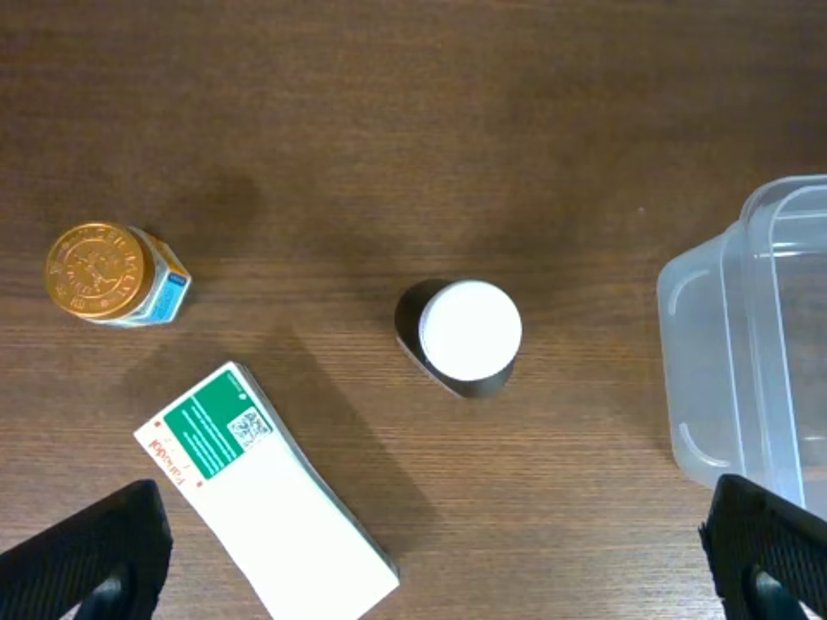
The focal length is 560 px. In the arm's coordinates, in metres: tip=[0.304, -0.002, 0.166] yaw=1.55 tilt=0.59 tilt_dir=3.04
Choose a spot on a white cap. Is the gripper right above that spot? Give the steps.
White cap: at (469, 326)
Where the gripper would land: (421, 428)
Gap right in the image ≈ 0.012 m
Gap up in the image ≈ 0.038 m
Image right, in the arm's axes = (cos(yaw), sin(yaw)) = (cos(1.55), sin(1.55)) = (0.021, 1.000)
Image up, in the arm's axes = (-sin(yaw), cos(yaw)) = (-1.000, 0.021)
Move = gap right × image right + gap up × image up = 0.012 × (0.021, 1.000) + 0.038 × (-1.000, 0.021) = (-0.038, 0.013) m
Target = tip + move = (0.304, -0.002) + (-0.038, 0.013) = (0.266, 0.011) m
Distance to move = √((-0.038)² + 0.013²) = 0.040 m
Lined up (within 0.02 m)? 0.040 ≥ 0.02, so no
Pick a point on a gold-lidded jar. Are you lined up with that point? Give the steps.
Gold-lidded jar: at (99, 272)
Where the gripper would land: (421, 428)
Gap right in the image ≈ -0.128 m
Gap up in the image ≈ 0.063 m
Image right, in the arm's axes = (cos(yaw), sin(yaw)) = (cos(1.55), sin(1.55)) = (0.021, 1.000)
Image up, in the arm's axes = (-sin(yaw), cos(yaw)) = (-1.000, 0.021)
Move = gap right × image right + gap up × image up = -0.128 × (0.021, 1.000) + 0.063 × (-1.000, 0.021) = (-0.066, -0.127) m
Target = tip + move = (0.304, -0.002) + (-0.066, -0.127) = (0.238, -0.129) m
Distance to move = √((-0.066)² + (-0.127)²) = 0.143 m
Lined up (within 0.02 m)? 0.143 ≥ 0.02, so no
